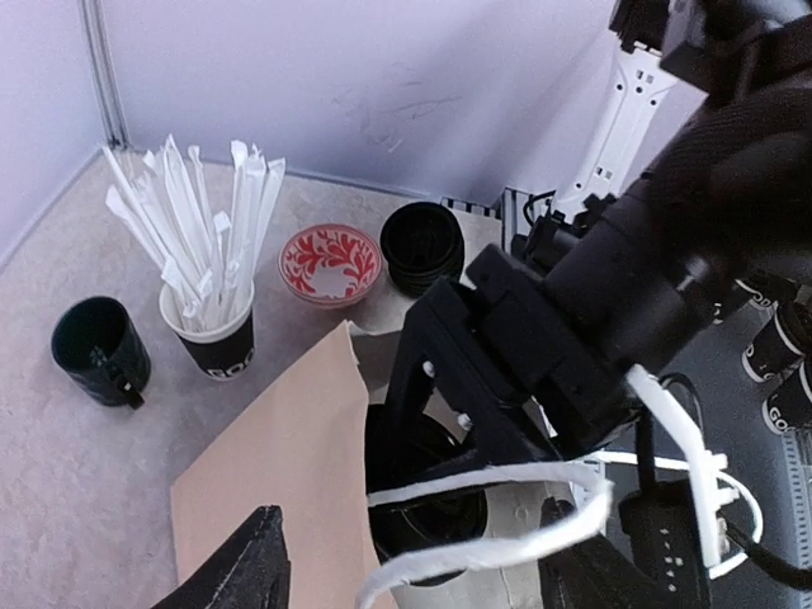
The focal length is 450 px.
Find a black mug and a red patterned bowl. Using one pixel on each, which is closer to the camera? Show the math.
Black mug: at (97, 348), depth ≈ 40.1 cm
Red patterned bowl: at (331, 263), depth ≈ 53.6 cm
Compare the depths: 40.1 < 53.6
Closer to the camera: black mug
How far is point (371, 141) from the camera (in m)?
0.688
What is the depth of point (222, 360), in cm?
40.3
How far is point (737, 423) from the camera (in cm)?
49.1
